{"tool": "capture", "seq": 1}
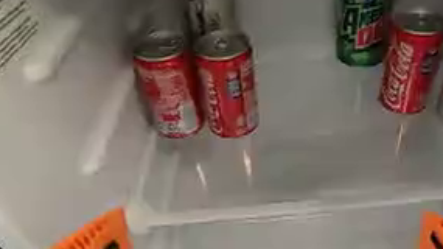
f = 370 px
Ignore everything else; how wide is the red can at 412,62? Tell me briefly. roughly 53mm
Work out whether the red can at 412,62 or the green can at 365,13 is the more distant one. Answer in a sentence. The green can, it's more distant.
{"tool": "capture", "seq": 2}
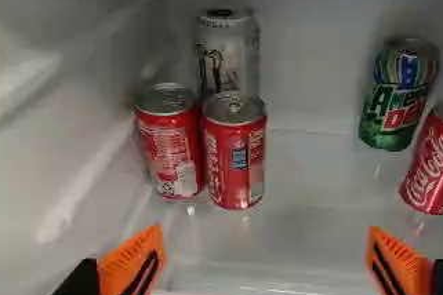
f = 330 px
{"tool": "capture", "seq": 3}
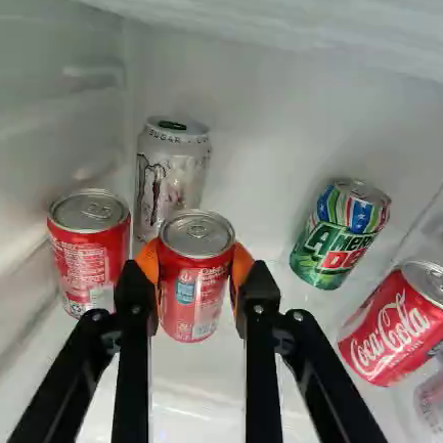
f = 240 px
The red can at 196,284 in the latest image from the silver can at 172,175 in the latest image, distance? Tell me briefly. roughly 100mm
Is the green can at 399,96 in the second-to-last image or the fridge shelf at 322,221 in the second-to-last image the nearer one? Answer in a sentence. The closer one is the green can.
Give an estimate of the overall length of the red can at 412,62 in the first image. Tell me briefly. Roughly 113mm.
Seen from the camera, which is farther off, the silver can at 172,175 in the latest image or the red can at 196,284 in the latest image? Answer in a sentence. The silver can is further away.
